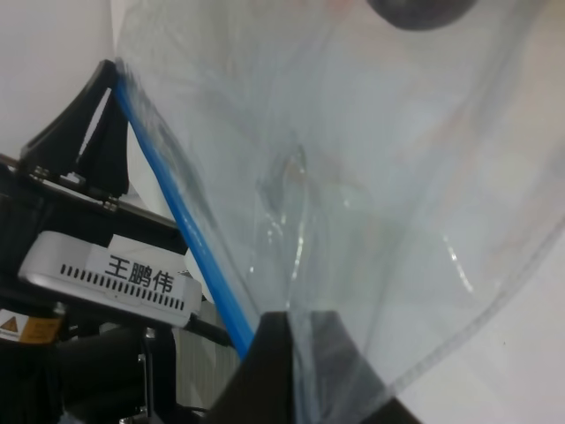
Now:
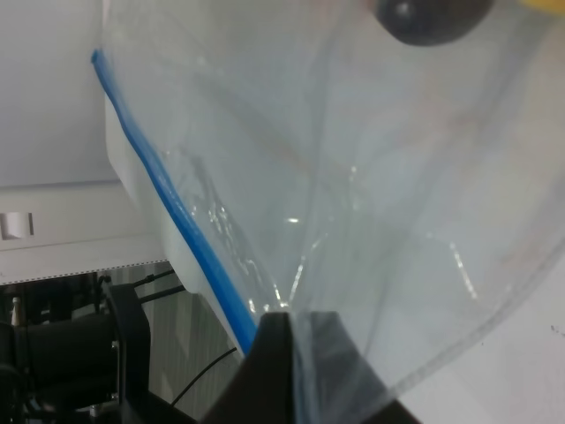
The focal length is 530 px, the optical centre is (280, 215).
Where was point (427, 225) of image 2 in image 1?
[442, 221]
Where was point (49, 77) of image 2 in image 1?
[65, 98]
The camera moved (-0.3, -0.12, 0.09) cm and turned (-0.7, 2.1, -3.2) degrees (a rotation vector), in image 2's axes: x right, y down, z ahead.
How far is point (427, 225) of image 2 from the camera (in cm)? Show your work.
Match in image 1: (442, 221)
Lens distortion: small
Corrected for the turn = (442, 221) rotated by (0.7, -2.1, 3.2) degrees = (421, 223)
Shift in x = 421 - 427 = -6 px, too small to triangulate
Estimated depth ≈ 24.6 cm
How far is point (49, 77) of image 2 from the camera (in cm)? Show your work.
Match in image 1: (65, 98)
Lens distortion: small
Corrected for the turn = (65, 98) rotated by (0.7, -2.1, 3.2) degrees = (49, 77)
Shift in x = 49 - 49 = 0 px, too small to triangulate
Estimated depth ≈ 83.4 cm
